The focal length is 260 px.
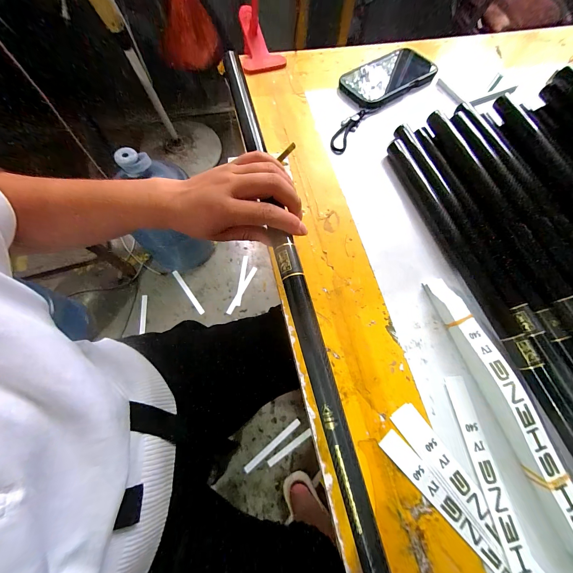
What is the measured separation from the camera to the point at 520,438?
228mm

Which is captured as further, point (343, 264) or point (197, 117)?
point (197, 117)

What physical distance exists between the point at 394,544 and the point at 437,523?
0.040 m

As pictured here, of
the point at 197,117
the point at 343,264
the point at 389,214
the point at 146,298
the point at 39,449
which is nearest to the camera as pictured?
the point at 39,449

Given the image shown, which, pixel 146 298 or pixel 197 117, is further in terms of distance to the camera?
pixel 197 117

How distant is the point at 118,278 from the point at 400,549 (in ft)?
3.742

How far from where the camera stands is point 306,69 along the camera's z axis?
1.400 ft

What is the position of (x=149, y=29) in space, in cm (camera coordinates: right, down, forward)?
(-60.9, -114.2, 114.2)

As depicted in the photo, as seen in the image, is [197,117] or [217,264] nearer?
[217,264]

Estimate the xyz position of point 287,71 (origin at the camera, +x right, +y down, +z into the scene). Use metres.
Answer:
(0.001, -0.353, 0.423)

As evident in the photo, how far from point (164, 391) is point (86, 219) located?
0.233 metres

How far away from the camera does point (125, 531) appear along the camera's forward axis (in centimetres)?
25.4

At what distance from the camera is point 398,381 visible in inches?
10.06

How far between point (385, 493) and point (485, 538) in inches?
3.35

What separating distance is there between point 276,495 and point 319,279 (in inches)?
31.85

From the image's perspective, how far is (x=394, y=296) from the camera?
0.945 feet

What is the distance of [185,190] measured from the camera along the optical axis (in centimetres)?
25.2

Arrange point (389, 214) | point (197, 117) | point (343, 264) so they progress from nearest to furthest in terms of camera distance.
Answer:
point (343, 264) < point (389, 214) < point (197, 117)

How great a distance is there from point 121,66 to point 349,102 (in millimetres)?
1012

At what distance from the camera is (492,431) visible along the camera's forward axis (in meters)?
0.239

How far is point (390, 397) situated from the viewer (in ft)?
0.820

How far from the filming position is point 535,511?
217mm

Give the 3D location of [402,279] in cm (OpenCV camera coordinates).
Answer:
(13.4, -0.8, 29.7)
